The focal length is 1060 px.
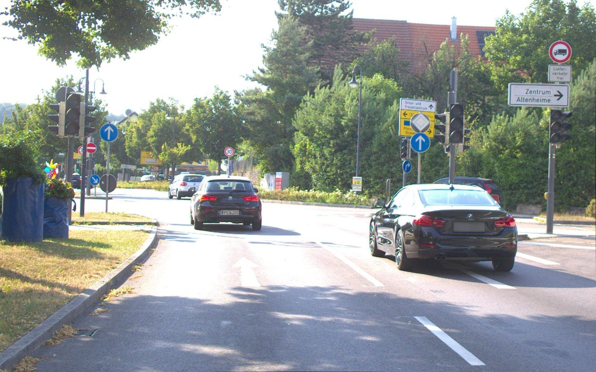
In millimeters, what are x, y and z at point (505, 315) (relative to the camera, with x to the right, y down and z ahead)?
(2311, 1462, 11738)

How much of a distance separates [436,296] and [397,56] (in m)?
58.5

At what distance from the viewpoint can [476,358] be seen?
8836 mm

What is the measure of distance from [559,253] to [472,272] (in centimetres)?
509

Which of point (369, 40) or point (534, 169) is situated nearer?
point (534, 169)

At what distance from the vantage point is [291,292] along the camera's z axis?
13.6 m

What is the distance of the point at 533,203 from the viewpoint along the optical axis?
48.3 meters

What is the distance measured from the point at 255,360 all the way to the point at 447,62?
210 feet

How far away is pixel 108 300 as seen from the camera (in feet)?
40.9

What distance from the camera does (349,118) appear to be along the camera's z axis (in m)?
56.6

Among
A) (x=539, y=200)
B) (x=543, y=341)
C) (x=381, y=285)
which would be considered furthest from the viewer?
(x=539, y=200)

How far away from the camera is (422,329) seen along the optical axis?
10.5 meters

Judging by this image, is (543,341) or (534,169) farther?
(534,169)

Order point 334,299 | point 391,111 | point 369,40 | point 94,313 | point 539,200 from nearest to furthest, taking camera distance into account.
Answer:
point 94,313
point 334,299
point 539,200
point 391,111
point 369,40

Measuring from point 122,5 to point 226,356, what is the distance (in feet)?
32.2

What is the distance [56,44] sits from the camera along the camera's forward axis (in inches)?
717

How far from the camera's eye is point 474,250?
15.6m

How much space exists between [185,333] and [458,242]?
663 centimetres

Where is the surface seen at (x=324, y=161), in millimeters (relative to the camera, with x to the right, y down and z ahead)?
(1587, -1144, 60121)

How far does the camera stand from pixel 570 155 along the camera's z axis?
46.9m

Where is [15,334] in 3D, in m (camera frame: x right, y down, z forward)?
(-2.41, 1.30, 9.14)

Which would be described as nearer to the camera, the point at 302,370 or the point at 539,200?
the point at 302,370

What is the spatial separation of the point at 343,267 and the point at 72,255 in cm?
437
